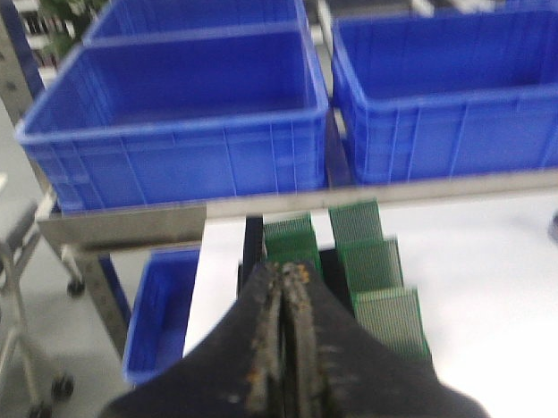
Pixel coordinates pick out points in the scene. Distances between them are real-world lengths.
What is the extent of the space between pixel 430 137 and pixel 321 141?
153 millimetres

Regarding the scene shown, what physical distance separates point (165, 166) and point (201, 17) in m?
0.612

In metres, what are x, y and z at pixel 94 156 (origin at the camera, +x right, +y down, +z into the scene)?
(-0.251, -0.071, 0.598)

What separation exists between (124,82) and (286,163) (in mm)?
419

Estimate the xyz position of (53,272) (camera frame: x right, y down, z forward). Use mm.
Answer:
(-881, 248, 1742)

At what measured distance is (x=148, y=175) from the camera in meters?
0.631

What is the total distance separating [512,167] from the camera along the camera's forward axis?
26.15 inches

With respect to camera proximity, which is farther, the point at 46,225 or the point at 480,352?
the point at 46,225

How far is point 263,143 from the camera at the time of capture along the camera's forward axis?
60.0 centimetres

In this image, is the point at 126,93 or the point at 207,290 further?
the point at 126,93

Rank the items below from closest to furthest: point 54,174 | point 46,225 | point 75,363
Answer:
point 54,174, point 46,225, point 75,363

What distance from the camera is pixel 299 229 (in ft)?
1.687

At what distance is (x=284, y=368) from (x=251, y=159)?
53.2cm

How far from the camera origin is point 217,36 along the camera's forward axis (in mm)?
796

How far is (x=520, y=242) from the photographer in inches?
23.15

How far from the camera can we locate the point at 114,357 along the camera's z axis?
1393mm

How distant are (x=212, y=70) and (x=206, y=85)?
3.4 centimetres

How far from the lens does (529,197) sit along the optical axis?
0.665 m

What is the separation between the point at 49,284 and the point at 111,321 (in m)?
0.839

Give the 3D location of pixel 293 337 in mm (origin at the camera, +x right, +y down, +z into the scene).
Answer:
(3, 27, 93)

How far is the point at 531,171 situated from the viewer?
66.5cm

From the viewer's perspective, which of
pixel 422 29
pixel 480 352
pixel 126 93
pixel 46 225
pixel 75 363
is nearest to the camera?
pixel 480 352

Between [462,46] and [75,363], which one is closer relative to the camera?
[462,46]
